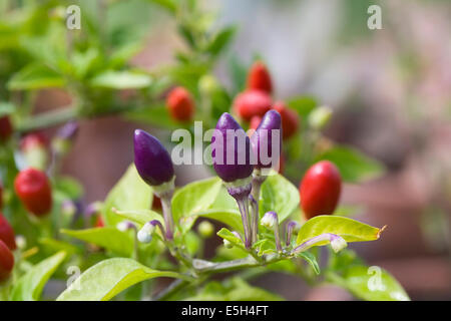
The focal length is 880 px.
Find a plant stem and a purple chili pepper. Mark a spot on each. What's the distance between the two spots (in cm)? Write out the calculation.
Plant stem: at (245, 219), depth: about 28.1 cm
Purple chili pepper: at (231, 150), depth: about 26.9 cm
Difference across the image: about 2.2 cm
Depth difference = 28.1 - 26.9 = 1.2 cm
Total distance = sqrt(difference across the image^2 + depth difference^2) = sqrt(2.2^2 + 1.2^2) = 2.5 cm
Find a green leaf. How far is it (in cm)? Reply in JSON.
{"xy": [110, 280], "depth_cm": 27.7}
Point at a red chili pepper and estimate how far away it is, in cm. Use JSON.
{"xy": [320, 189], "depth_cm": 30.4}
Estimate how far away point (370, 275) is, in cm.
32.1
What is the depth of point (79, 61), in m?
0.406
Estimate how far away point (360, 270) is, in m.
0.329
